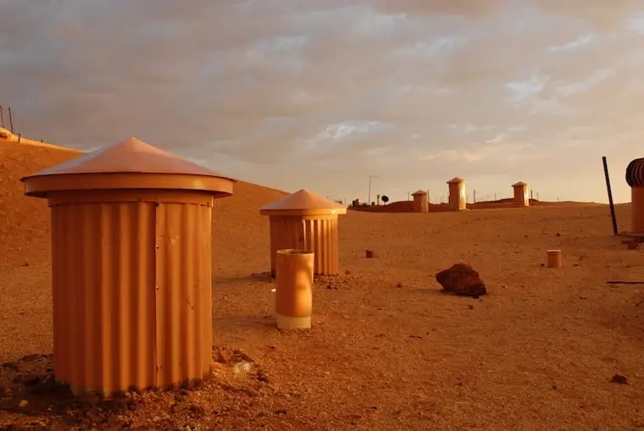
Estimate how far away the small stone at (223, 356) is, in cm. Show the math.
Opposite edges: (213, 355), (233, 355)
Actual span ≈ 19.0 cm
Apparent span = 233 − 213 = 20 px
Focal length ≈ 580 px
Distance = focal length × actual span / apparent span = 580 × 19.0 / 20 = 551.0 cm
